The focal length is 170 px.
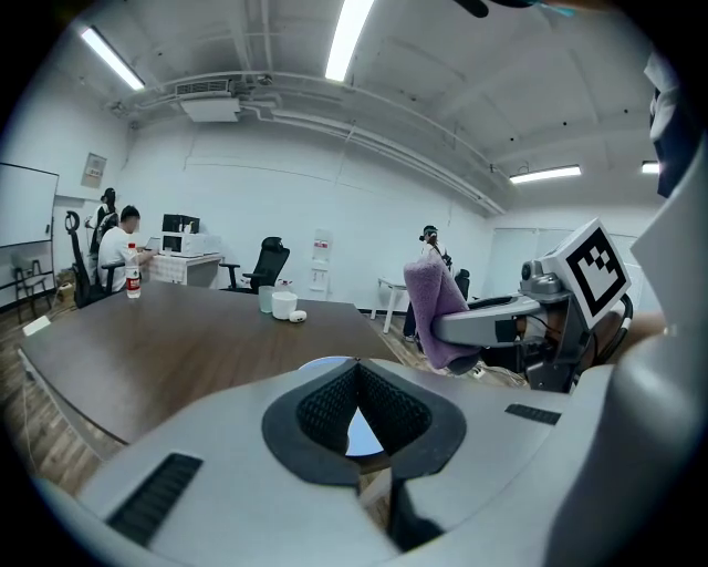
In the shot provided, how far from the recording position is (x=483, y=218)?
160.47 inches

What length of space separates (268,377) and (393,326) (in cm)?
296.9

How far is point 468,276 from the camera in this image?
3.906 meters

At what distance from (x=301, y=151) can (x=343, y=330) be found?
327.1 centimetres

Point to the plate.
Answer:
(324, 361)

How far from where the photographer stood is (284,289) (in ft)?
8.257

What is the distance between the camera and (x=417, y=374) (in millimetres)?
83

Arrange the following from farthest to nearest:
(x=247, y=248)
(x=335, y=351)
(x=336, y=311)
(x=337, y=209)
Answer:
(x=337, y=209)
(x=247, y=248)
(x=336, y=311)
(x=335, y=351)

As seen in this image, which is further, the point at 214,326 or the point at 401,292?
the point at 401,292

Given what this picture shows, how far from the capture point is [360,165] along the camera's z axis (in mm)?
2870

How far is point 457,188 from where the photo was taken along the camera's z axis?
3.275m

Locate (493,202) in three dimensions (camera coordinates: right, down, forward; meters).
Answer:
(3.798, -2.110, 3.500)

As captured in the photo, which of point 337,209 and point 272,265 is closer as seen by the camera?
point 272,265

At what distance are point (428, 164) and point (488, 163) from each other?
121.4 cm

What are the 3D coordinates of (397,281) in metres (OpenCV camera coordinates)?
(0.838, 0.033, 3.103)

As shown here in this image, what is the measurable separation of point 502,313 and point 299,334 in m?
0.563

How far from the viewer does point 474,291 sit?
163.23 inches

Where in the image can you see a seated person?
(116, 248)

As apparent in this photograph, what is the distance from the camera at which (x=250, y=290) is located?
5.899 feet

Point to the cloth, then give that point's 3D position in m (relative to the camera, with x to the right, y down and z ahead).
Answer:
(435, 310), at (0.082, 0.031, 0.157)
